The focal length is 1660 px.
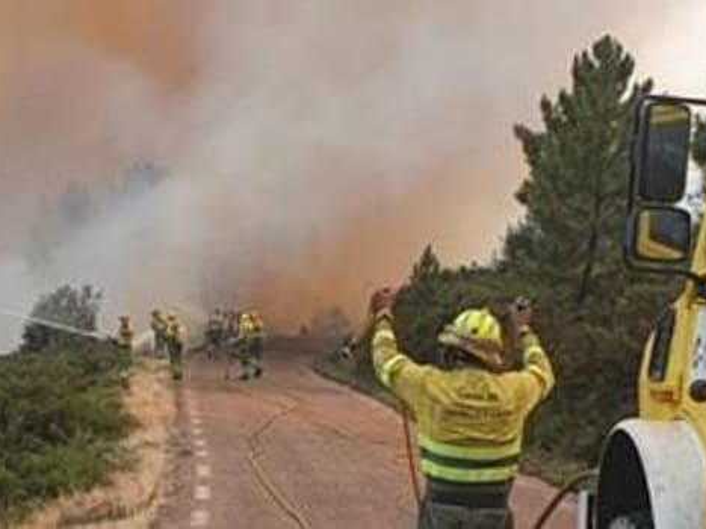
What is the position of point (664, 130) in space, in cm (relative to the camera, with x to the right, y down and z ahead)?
(92, -39, 489)

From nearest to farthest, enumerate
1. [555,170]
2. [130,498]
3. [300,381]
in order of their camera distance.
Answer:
[130,498], [555,170], [300,381]

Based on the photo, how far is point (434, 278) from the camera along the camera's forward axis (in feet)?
117

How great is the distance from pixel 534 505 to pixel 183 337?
2253cm

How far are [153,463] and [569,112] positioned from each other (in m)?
13.2

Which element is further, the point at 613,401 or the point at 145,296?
the point at 145,296

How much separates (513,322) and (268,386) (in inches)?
990

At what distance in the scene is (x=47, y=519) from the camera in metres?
12.8

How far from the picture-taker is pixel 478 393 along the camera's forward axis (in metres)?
6.09

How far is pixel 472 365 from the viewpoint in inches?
239

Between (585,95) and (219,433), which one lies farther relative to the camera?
(585,95)

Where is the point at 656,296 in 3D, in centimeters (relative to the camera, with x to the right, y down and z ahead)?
(360, 39, 1967)

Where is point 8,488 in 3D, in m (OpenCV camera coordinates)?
(-3.02, 1.96, 14.51)

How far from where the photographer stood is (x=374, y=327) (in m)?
6.54

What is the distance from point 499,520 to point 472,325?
2.57 ft

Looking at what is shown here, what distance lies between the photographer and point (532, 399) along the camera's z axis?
20.8ft

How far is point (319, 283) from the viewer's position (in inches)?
2504

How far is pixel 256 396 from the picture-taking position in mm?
27308

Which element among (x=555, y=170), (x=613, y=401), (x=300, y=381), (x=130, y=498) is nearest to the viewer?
(x=130, y=498)

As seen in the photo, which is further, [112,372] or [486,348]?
[112,372]

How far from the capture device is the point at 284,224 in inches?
2503

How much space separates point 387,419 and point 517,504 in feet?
32.0

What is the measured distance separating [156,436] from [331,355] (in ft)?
89.1
